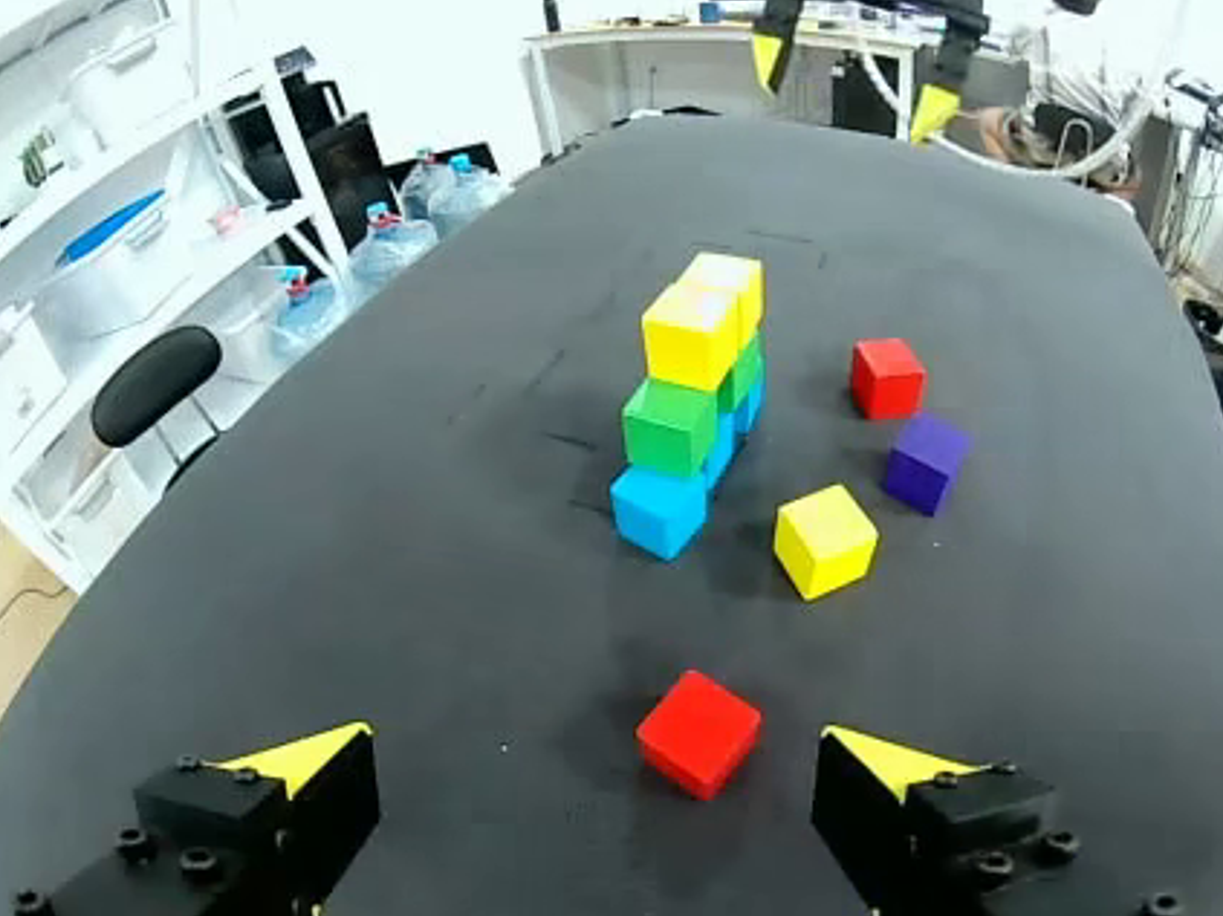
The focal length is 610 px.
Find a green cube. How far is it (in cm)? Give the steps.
Position in the image: (669, 420)
Edges: (658, 469), (679, 385)
Size in pixels = √((679 - 658)² + (469 - 385)²) = 87 px
Real size ≈ 3.6 cm
Depth = focal length · real size / size in pixels = 610 · 3.6 / 87 = 25.2 cm
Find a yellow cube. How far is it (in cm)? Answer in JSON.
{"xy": [825, 530], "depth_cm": 22.7}
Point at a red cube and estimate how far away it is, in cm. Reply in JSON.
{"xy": [695, 738], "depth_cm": 18.5}
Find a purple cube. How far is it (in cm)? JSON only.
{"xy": [926, 458], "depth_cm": 24.0}
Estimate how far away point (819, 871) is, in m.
0.17
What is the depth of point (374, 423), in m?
0.36
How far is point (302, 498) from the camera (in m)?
0.33
